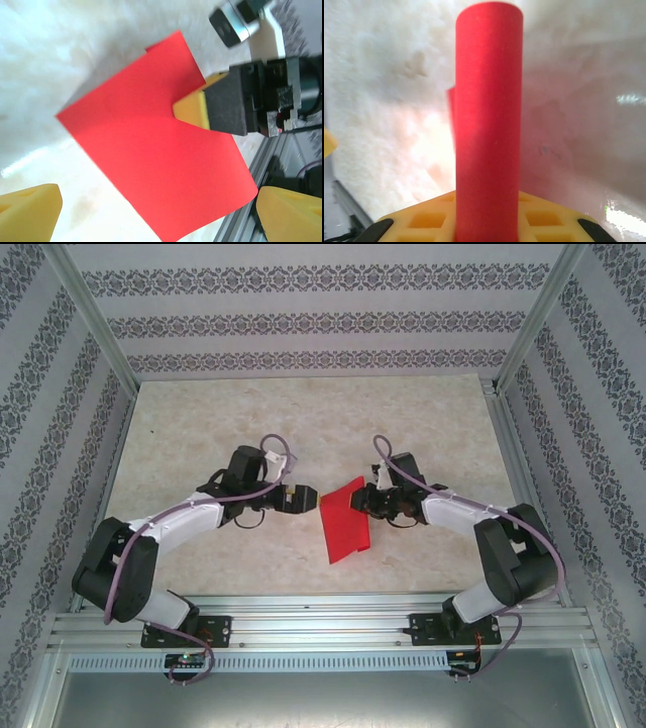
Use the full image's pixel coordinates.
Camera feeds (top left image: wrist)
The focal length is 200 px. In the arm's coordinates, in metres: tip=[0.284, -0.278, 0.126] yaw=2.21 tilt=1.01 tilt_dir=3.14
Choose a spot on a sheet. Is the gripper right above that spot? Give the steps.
Sheet: pixel (146, 151)
Going straight down, the gripper lands at: (69, 188)
Gap right in the picture: about 0.056 m
Gap up in the picture: about 0.034 m
Picture right, in the arm's axes = (cos(yaw), sin(yaw)) = (cos(2.21), sin(2.21)) = (-0.597, 0.803)
Picture up, in the arm's axes = (-sin(yaw), cos(yaw)) = (-0.803, -0.597)
Move = gap right * picture right + gap up * picture up = 0.056 * (-0.597, 0.803) + 0.034 * (-0.803, -0.597) = (-0.061, 0.025) m
Target = tip + move = (0.284, -0.278) + (-0.061, 0.025) = (0.223, -0.253) m
Length of the move = sqrt((-0.061)^2 + 0.025^2) = 0.066 m
Lined up (within 0.02 m)? 0.066 >= 0.02, so no
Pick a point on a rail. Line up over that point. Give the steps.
Rail: pixel (261, 166)
Going straight down, the gripper lands at: (69, 188)
Gap right in the picture: about 0.411 m
Gap up in the picture: about 0.038 m
Picture right, in the arm's axes = (cos(yaw), sin(yaw)) = (cos(2.21), sin(2.21)) = (-0.597, 0.803)
Picture up, in the arm's axes = (-sin(yaw), cos(yaw)) = (-0.803, -0.597)
Move = gap right * picture right + gap up * picture up = 0.411 * (-0.597, 0.803) + 0.038 * (-0.803, -0.597) = (-0.276, 0.307) m
Target = tip + move = (0.284, -0.278) + (-0.276, 0.307) = (0.008, 0.029) m
Length of the move = sqrt((-0.276)^2 + 0.307^2) = 0.413 m
Lined up to begin with (within 0.02 m)? 0.413 >= 0.02, so no
